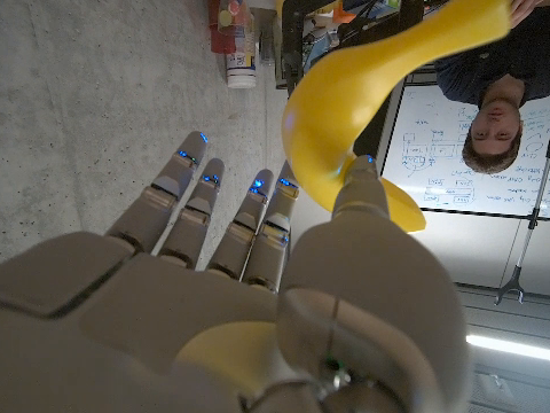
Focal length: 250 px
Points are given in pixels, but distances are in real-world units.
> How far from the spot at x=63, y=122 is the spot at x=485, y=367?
84.3 in or so.
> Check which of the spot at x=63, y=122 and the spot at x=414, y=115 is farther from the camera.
The spot at x=414, y=115, I'd say.
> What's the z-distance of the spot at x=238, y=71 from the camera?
Depth: 34.8 in.
